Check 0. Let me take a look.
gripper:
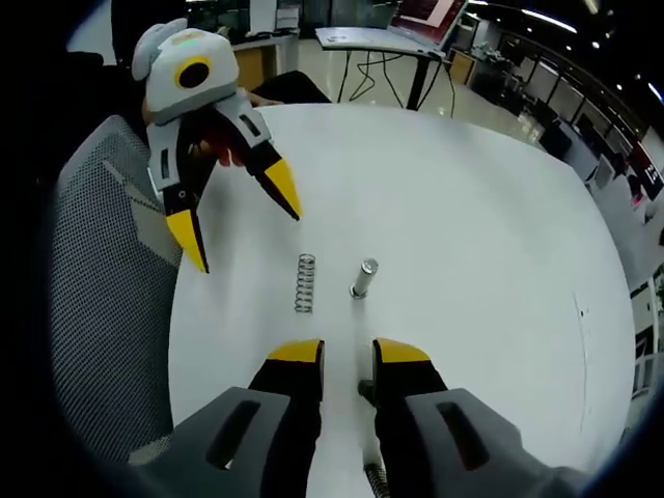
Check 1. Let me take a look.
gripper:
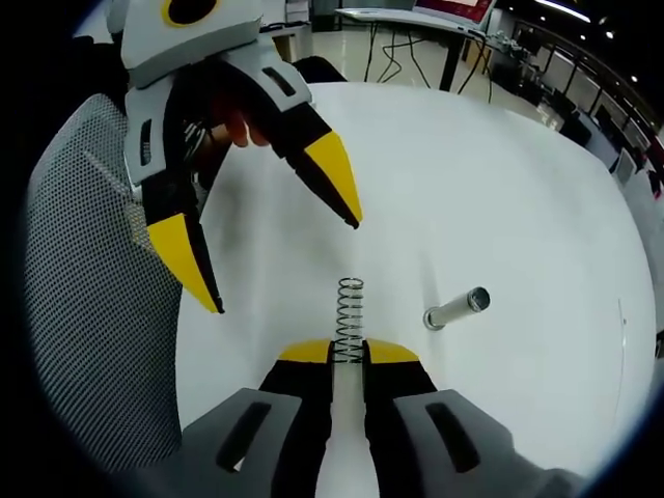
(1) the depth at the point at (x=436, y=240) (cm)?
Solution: 16.5
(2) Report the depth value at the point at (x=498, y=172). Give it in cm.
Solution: 20.8
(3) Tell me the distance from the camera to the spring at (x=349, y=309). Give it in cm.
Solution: 14.1
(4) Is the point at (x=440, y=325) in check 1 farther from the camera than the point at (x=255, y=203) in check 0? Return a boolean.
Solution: False
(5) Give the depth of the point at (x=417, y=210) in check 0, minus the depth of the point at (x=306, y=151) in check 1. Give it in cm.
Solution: 15.9
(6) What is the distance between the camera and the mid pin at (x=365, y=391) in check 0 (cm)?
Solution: 14.8
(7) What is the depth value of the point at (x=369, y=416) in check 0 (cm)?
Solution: 14.1
